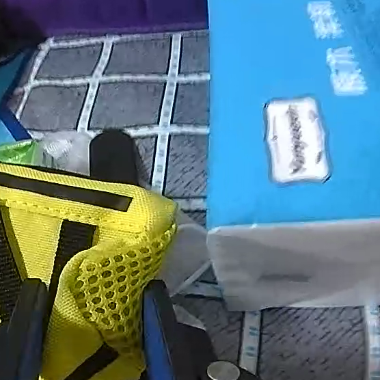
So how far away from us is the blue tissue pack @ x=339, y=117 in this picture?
10.9 centimeters
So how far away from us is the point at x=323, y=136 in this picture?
10.6 centimeters
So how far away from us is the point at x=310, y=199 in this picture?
9.9 centimeters
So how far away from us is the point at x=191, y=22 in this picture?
23.3 centimeters
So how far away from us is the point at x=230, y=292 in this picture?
12.8 centimeters
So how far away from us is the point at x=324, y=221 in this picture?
9.6 centimeters
